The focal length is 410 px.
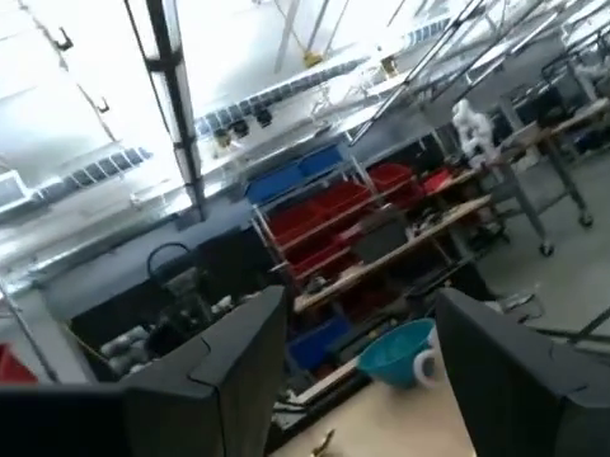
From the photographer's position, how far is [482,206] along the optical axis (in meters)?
3.244

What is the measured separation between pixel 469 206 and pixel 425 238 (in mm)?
472

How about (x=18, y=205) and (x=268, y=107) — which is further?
(x=268, y=107)

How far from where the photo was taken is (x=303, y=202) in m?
4.285

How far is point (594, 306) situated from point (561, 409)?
2.885m

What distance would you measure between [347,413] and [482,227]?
4.047 m

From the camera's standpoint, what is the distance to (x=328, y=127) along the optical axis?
15.978 feet

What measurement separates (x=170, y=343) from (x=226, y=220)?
14.087ft

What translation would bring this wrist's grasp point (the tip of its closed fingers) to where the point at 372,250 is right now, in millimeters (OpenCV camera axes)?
(546, 164, 3261)

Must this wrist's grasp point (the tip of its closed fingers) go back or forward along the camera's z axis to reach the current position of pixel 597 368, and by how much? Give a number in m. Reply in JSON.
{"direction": "back", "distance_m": 0.046}

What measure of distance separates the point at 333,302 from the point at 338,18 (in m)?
2.739

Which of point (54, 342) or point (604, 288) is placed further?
point (54, 342)

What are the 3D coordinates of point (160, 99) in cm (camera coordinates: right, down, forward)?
(-89.5, -80.3, 261.4)

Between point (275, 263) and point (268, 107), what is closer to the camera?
point (275, 263)

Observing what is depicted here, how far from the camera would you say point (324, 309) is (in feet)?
11.401

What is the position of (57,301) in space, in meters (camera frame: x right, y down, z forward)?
(-2.630, 0.781, 4.493)

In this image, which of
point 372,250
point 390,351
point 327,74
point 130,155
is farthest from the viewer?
point 327,74

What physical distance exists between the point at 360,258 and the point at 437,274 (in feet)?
2.118

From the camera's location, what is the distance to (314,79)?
4.556m

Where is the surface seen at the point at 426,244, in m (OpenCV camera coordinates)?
(1.000, 0.132, 3.347)

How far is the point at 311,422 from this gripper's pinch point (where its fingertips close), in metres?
0.723

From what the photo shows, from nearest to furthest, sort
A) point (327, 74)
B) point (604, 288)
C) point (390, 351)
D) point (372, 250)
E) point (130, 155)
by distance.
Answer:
point (390, 351) → point (604, 288) → point (372, 250) → point (130, 155) → point (327, 74)

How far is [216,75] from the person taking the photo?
3.924 metres

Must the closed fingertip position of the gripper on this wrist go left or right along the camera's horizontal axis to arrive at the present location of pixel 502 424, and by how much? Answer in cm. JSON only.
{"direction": "right", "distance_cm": 2.1}

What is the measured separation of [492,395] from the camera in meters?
0.077

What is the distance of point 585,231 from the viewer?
139.10 inches

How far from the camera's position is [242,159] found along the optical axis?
4686 mm
